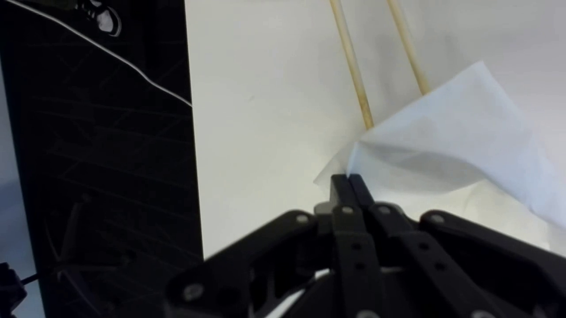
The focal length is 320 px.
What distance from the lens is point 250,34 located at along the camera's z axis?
0.765 ft

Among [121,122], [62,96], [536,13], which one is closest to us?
[536,13]

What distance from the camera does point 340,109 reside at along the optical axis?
0.21 meters

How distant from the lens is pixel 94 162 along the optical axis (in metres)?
1.68

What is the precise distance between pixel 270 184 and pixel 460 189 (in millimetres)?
130

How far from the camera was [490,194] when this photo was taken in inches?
7.23

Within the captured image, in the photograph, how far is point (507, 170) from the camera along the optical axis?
0.17 meters

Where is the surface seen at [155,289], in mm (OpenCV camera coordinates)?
(-686, 681, 1712)

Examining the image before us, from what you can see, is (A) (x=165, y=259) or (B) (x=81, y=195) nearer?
(A) (x=165, y=259)

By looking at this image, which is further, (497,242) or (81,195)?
(81,195)

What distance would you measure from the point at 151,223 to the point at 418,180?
1.61m

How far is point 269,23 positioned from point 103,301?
2.29 m

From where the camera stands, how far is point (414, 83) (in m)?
0.19

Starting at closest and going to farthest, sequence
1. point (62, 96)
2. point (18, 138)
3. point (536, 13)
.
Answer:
point (536, 13), point (62, 96), point (18, 138)

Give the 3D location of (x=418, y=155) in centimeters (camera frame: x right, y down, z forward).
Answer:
(7.4, -0.3, 18.1)

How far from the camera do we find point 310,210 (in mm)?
241

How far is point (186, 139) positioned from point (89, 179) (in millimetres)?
768

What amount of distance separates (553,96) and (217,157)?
8.77 inches

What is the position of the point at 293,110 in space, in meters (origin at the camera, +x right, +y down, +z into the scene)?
(0.006, -0.036, 0.230)

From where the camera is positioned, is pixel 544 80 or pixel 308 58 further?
pixel 308 58

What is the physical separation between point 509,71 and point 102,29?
1589mm

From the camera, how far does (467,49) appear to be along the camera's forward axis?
0.17m

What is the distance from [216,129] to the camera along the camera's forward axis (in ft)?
0.88
